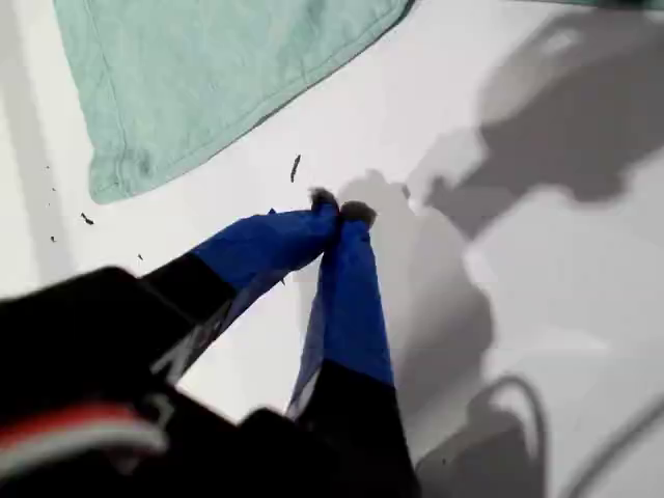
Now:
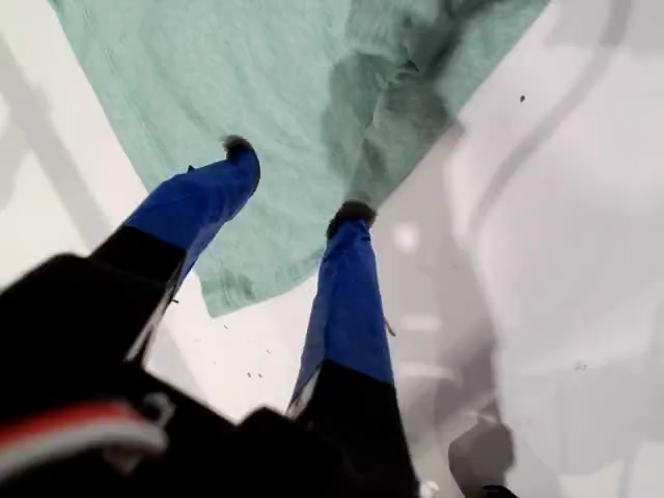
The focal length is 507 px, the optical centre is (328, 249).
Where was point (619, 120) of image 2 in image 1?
out of view
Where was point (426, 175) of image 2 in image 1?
[432, 28]
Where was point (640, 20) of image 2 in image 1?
out of view
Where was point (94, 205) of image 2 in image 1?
[21, 97]
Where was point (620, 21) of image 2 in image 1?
out of view
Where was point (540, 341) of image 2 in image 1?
[587, 307]
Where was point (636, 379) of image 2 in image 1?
out of view
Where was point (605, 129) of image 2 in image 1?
out of view
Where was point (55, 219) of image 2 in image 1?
out of view
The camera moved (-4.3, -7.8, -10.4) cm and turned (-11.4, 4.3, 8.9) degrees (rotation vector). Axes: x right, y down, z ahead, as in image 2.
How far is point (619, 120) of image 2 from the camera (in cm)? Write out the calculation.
In image 1: out of view, so can't triangulate
Estimated depth ≈ 22.7 cm
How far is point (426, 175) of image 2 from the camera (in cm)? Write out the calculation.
In image 1: (432, 28)
Lens distortion: small
Without the rotation = (432, 28) rotated by (11.4, -4.3, -8.9) degrees = (355, -114)
Disparity in y = -114 - 175 = -289 px
Pixels from centre = -114 - 249 = -363 px
Depth = (focal length * move down - pixels from centre * move ahead) / disparity = (507 * (-7.8) - (-363) * (-10.4)) / (-289) = (-3954.6 - 3775.2) / (-289) = -7729.8 / (-289) = 26.7 cm
